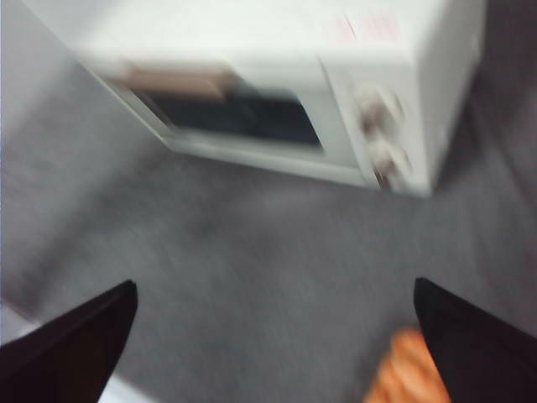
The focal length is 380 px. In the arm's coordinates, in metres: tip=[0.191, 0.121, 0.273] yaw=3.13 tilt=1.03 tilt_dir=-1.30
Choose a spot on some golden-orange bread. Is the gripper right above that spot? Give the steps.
Golden-orange bread: pixel (409, 378)
Where the gripper would land: (396, 389)
Offset right in the picture ≈ 0.011 m
Offset up in the picture ≈ 0.007 m
Picture right, in the arm's axes = (cos(yaw), sin(yaw)) = (cos(3.13), sin(3.13)) = (-1.000, 0.012)
Picture up, in the arm's axes = (-sin(yaw), cos(yaw)) = (-0.012, -1.000)
Move = offset right · picture right + offset up · picture up = 0.011 · (-1.000, 0.012) + 0.007 · (-0.012, -1.000) = (-0.011, -0.007) m
New position = tip + move = (0.191, 0.121) + (-0.011, -0.007) = (0.180, 0.114) m
Length of the move = √((-0.011)² + (-0.007)²) = 0.013 m
Lined up (within 0.02 m)? 0.013 < 0.02, so yes
